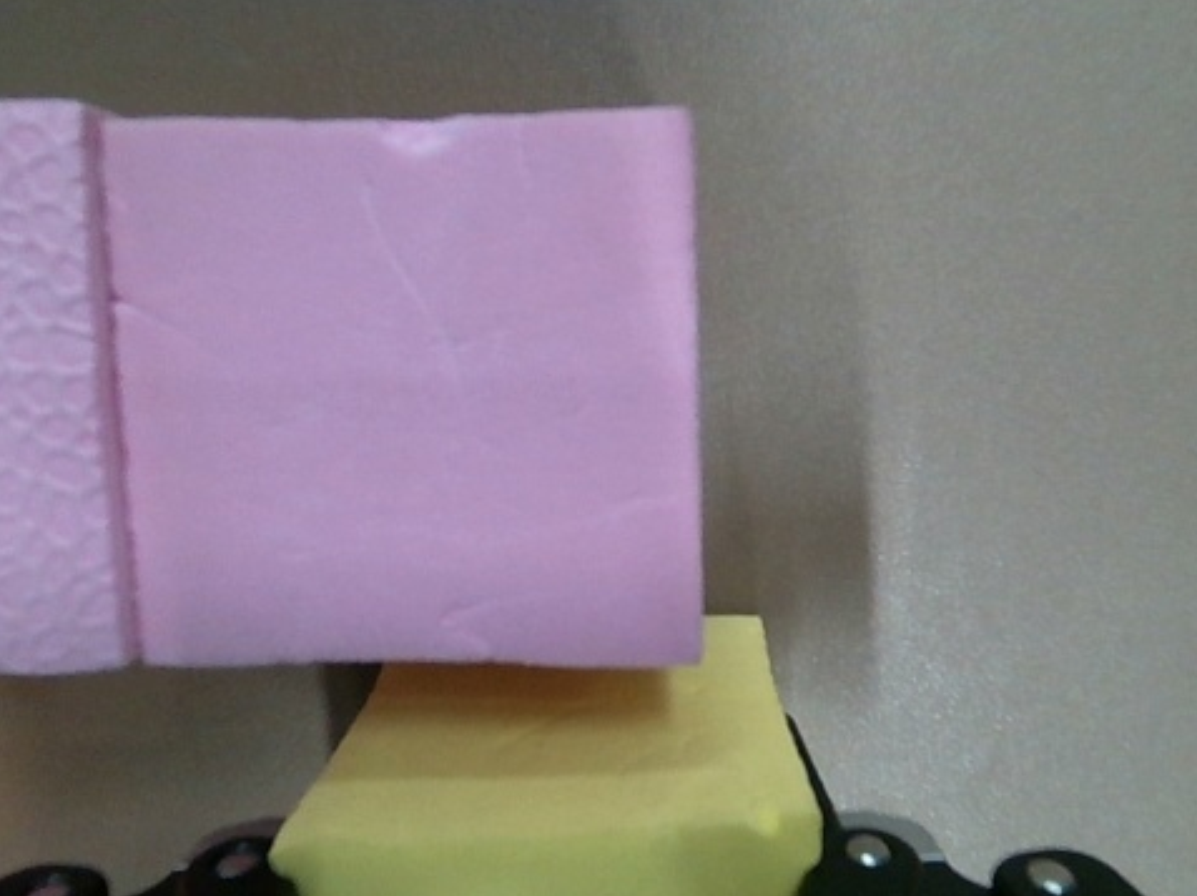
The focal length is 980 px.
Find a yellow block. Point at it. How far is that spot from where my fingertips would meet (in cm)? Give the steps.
Where the fingertips would meet: at (579, 751), depth ≈ 16.4 cm
Yellow block: at (523, 832), depth ≈ 10.8 cm
Forward = object depth − fingertip depth = 10.8 − 16.4 = -5.6 cm
Right of the fingertips ≈ -0.3 cm
Down from the fingertips ≈ -1.1 cm
Distance = √(forward² + right² + down²) = √((-5.6)² + (-0.3)² + (-1.1)²) = 5.7 cm
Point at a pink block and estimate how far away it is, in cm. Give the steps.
Position in the image: (412, 380)
Edges: (124, 398), (693, 386)
Size in pixels = √((693 − 124)² + (398 − 386)²) = 569 px
Physical size ≈ 6.0 cm
Distance = focal length × physical size ÷ size in pixels = 980 × 6.0 ÷ 569 = 10.3 cm
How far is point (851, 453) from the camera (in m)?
0.163
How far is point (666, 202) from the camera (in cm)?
10.1
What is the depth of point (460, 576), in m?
0.104
